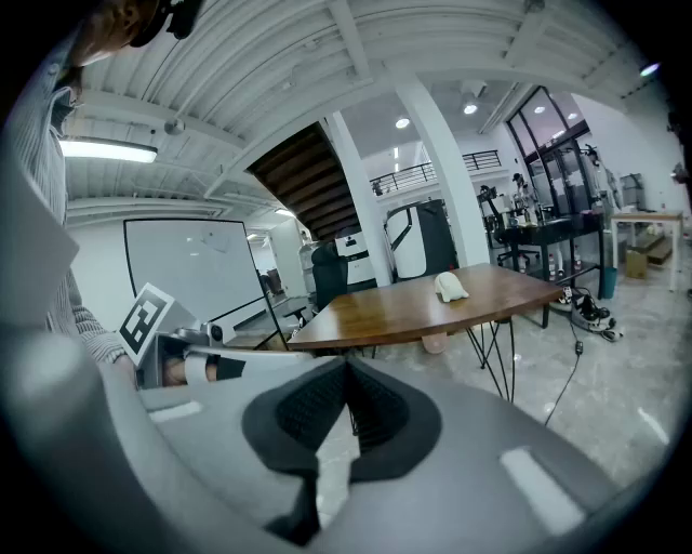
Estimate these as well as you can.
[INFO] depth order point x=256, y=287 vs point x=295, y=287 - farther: point x=295, y=287
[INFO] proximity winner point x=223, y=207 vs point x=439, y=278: point x=439, y=278
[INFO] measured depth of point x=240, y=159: 1.63 metres
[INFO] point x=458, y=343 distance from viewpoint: 1.21 metres
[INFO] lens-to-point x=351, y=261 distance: 2.39 metres
